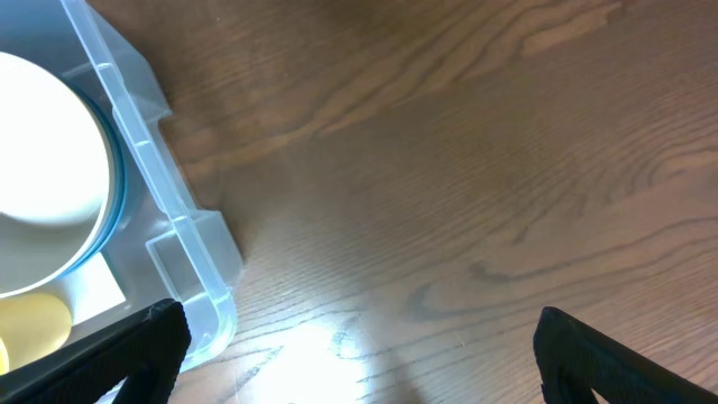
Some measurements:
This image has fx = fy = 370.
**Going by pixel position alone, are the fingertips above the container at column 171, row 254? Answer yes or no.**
No.

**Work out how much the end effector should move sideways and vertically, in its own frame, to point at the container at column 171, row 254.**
17.7 cm to the left / 11.8 cm down.

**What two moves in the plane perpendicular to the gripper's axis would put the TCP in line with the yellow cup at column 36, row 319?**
26.3 cm to the left / 14.1 cm down.

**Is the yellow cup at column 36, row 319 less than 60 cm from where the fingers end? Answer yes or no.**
Yes.

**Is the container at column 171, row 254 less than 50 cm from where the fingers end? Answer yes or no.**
Yes.

